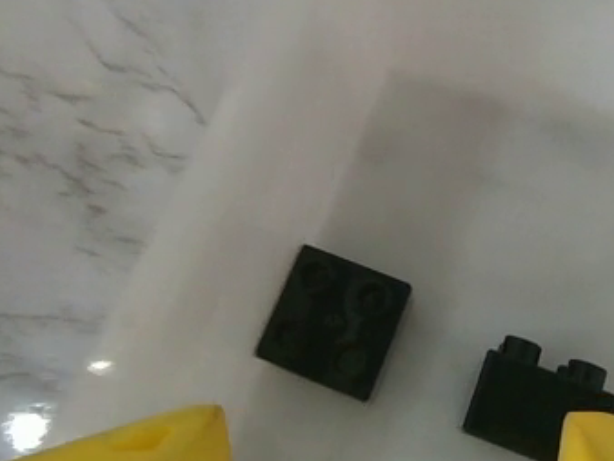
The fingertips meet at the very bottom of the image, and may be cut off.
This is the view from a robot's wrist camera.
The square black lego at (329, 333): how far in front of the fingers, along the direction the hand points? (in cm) 7.8
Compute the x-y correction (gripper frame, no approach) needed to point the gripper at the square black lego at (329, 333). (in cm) 1.7 left, 4.2 down
